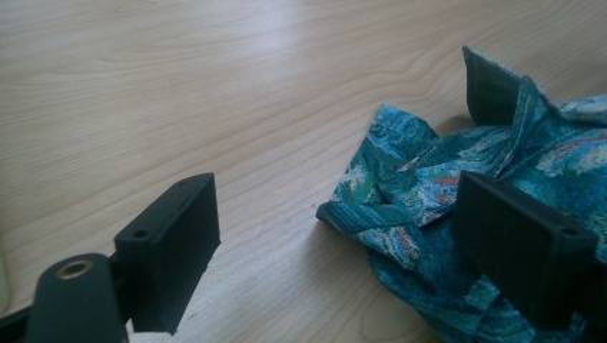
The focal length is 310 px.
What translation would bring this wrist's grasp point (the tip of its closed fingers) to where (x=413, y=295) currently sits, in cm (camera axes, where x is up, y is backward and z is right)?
(-4.0, -0.5, 3.2)

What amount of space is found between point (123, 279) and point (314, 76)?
0.637 ft

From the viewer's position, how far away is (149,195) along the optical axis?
6.57 inches

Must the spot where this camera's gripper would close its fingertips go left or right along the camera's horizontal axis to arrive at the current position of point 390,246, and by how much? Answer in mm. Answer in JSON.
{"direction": "right", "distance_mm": 22}

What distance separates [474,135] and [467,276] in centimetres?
10.2

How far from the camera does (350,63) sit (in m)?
0.24

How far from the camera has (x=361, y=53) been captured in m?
0.25

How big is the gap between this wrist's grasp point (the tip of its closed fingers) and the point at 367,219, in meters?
0.02

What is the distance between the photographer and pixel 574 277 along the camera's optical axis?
6.4 cm

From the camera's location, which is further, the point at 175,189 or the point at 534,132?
the point at 534,132

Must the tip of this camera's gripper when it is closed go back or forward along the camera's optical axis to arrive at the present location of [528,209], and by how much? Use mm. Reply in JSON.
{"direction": "back", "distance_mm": 41}

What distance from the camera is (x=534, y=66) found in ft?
0.88

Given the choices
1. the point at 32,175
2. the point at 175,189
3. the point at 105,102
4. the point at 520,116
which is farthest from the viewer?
the point at 105,102

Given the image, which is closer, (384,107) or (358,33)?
(384,107)

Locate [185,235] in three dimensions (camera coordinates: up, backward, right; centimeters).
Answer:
(-1.6, -7.7, -3.0)

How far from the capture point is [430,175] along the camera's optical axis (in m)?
0.16

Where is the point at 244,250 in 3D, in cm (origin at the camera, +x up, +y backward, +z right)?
(-4.0, -15.7, -3.0)

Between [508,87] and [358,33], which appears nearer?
[508,87]

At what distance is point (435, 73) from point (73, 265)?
0.845 feet

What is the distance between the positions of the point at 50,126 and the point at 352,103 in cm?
18.9

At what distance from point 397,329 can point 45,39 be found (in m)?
0.29

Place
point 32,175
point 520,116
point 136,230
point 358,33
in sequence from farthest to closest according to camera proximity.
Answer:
point 358,33 → point 32,175 → point 520,116 → point 136,230

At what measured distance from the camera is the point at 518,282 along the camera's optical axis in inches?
2.88

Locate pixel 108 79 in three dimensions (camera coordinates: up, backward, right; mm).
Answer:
(62, -205, -130)

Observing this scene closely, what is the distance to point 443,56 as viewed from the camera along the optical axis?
25.9cm

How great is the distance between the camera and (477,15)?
11.82 inches

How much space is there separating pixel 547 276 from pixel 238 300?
0.395ft
